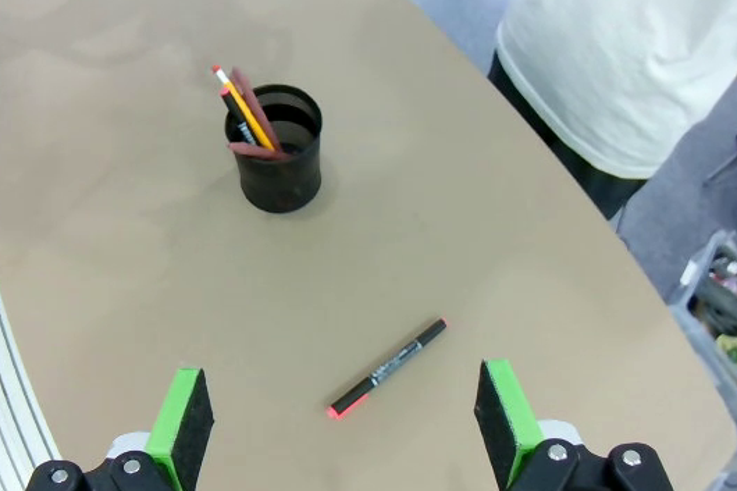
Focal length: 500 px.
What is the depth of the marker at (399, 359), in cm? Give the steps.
Physical size ≈ 13.3 cm
Opposite edges: (330, 417), (445, 322)
Apparent size = √((445 - 330)² + (417 - 322)²) = 149 px
Distance = focal length × physical size / apparent size = 500 × 13.3 / 149 = 44.6 cm
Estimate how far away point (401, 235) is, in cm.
48.7
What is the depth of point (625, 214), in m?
1.574
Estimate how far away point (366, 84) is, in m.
0.557
